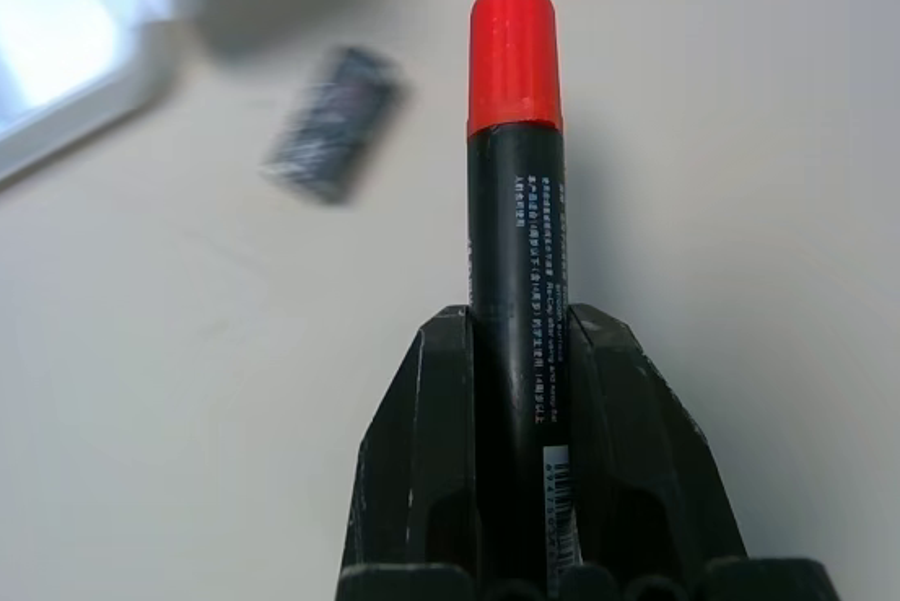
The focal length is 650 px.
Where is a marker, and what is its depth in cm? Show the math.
Position in the image: (518, 238)
Opposite edges: (470, 289), (564, 286)
Size in pixels = sqrt((564 - 470)**2 + (289 - 286)**2) = 94 px
Real size ~ 1.6 cm
Distance = focal length * real size / size in pixels = 650 * 1.6 / 94 = 11.1 cm
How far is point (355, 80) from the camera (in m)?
0.182
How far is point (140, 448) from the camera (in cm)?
17.4
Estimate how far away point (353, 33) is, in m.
0.193
